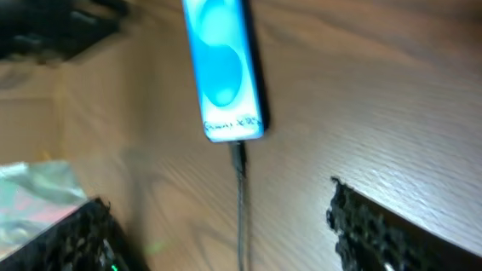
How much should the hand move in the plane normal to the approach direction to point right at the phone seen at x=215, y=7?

Right by 0.6 cm, up by 5.8 cm

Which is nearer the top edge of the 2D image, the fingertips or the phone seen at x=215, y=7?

The phone seen at x=215, y=7

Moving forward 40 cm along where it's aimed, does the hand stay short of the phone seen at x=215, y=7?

No

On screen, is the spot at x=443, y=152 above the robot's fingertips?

Yes

